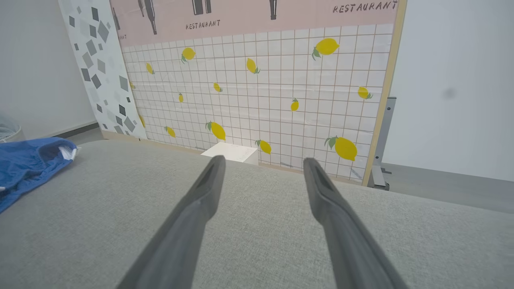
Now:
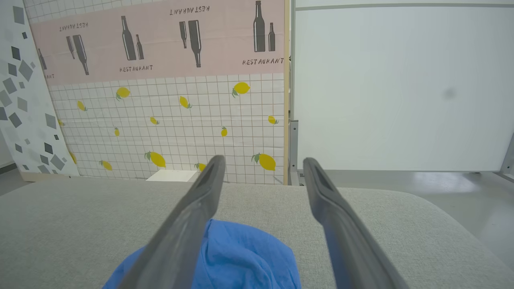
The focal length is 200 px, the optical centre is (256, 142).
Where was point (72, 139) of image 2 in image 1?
[141, 102]
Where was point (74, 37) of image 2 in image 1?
out of view
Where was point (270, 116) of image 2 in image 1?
[361, 87]
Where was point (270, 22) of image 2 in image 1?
out of view
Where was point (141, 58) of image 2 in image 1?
[208, 12]
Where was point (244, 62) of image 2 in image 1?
[335, 10]
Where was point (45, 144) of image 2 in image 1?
[120, 106]
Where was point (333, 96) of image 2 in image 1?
[460, 65]
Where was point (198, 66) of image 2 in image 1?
[273, 17]
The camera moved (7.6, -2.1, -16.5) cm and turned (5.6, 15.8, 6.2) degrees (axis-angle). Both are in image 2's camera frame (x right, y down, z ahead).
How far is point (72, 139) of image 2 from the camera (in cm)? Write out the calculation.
Match in image 1: (141, 102)
Lens distortion: too large to triangulate
Estimated depth ≈ 112.0 cm
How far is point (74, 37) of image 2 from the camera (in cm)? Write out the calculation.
Match in image 1: out of view, so can't triangulate
Estimated depth ≈ 91.5 cm
